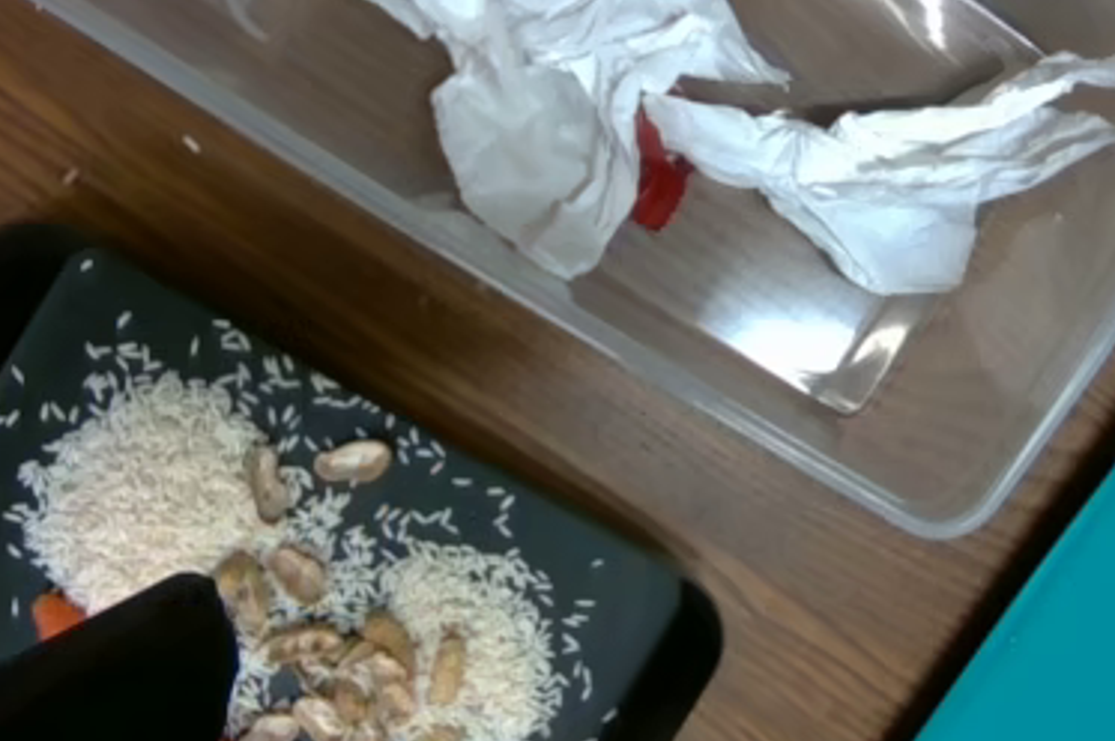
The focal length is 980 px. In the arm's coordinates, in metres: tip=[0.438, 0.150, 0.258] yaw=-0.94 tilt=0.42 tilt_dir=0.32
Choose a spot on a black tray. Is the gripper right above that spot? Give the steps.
Black tray: pixel (46, 297)
Spot straight below the gripper: (600, 348)
Error right in the picture ≈ -0.188 m
Error up in the picture ≈ 0.016 m
Picture right, in the arm's axes = (cos(yaw), sin(yaw)) = (cos(-0.94), sin(-0.94)) = (0.590, -0.808)
Picture up, in the arm's axes = (-sin(yaw), cos(yaw)) = (0.808, 0.590)
Move = error right * picture right + error up * picture up = -0.188 * (0.590, -0.808) + 0.016 * (0.808, 0.590) = (-0.098, 0.161) m
New position = tip + move = (0.438, 0.150) + (-0.098, 0.161) = (0.340, 0.311) m
Distance to move = sqrt((-0.098)^2 + 0.161^2) = 0.188 m
Lined up (within 0.02 m)? 0.188 >= 0.02, so no
